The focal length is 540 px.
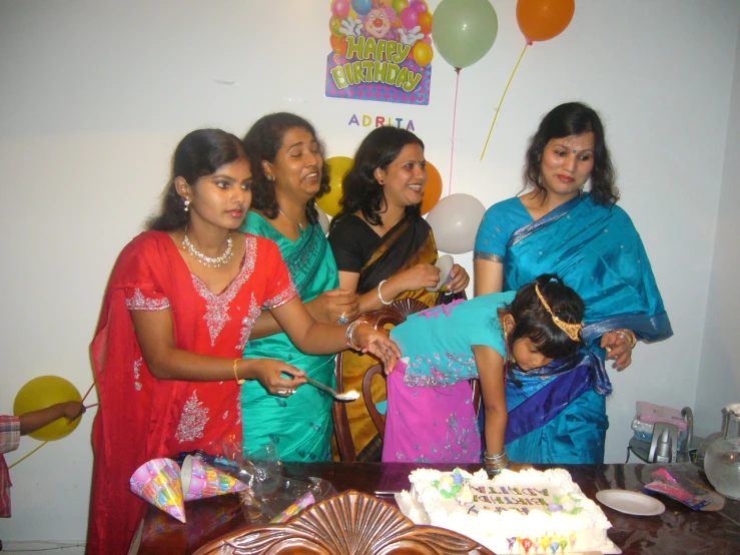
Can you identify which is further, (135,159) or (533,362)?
(135,159)

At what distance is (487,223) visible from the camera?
217 cm

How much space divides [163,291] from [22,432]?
1.24m

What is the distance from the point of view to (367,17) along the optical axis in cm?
258

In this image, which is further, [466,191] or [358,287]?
[466,191]

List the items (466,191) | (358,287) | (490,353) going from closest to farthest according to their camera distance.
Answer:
(490,353), (358,287), (466,191)

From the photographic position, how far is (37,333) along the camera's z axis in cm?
256

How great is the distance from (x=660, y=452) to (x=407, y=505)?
1654 millimetres

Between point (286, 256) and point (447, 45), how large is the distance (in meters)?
1.33

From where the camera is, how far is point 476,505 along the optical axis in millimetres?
1141

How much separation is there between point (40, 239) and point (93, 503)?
4.79 ft

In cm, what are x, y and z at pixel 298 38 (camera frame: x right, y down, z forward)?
(-34, -115, 257)

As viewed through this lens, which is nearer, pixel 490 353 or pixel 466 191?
pixel 490 353

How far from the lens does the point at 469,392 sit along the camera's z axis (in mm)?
2006

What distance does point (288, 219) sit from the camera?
2.06 metres

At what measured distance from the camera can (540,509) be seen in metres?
1.14

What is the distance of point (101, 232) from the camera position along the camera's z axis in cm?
256

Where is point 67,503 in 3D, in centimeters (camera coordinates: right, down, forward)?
(-150, 112, 266)

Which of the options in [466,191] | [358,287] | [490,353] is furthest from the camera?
[466,191]

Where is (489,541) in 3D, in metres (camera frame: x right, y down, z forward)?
(0.24, 0.53, 1.08)

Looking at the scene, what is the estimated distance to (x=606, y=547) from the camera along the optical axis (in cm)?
111

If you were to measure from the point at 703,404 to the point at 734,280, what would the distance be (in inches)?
27.8

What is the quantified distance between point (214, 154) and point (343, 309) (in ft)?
2.23
